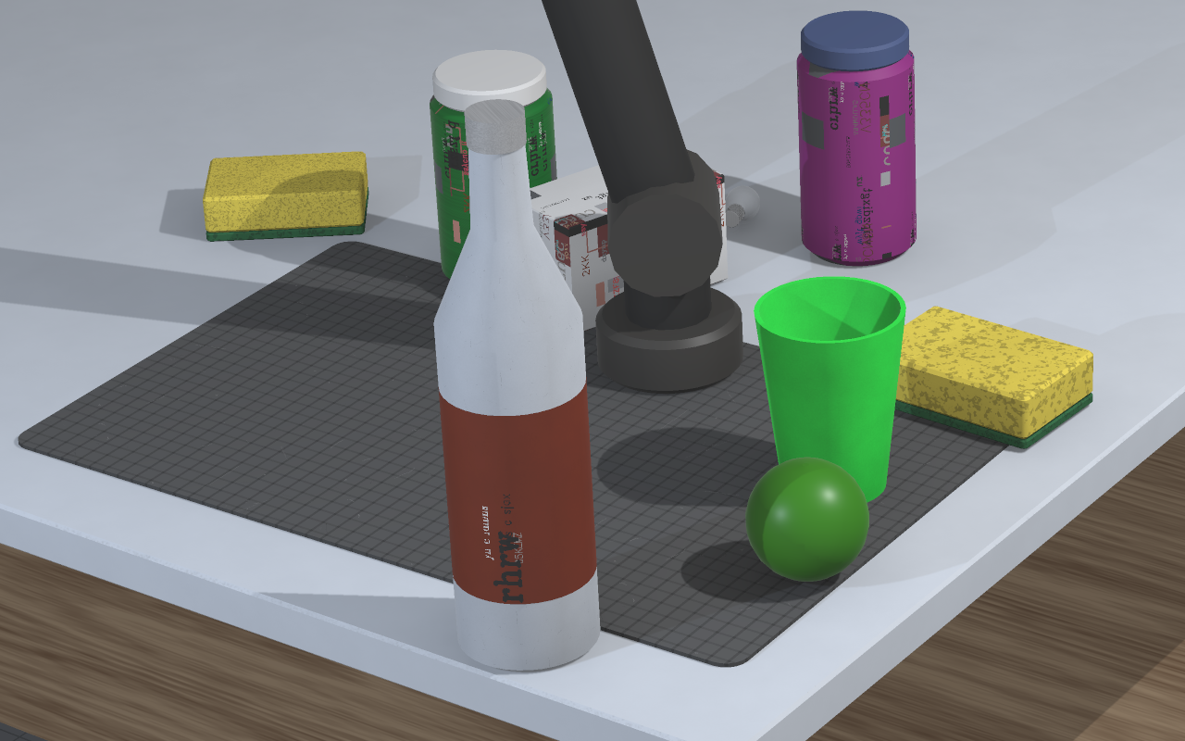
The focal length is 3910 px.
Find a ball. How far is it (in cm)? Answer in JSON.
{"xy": [807, 519], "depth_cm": 207.1}
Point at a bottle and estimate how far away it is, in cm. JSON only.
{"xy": [515, 422], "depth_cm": 197.8}
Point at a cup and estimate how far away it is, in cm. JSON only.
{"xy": [833, 371], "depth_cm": 213.2}
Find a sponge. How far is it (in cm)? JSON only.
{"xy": [286, 196], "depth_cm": 253.3}
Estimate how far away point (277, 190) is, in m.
2.54
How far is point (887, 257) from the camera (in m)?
2.46
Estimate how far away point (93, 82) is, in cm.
280.1
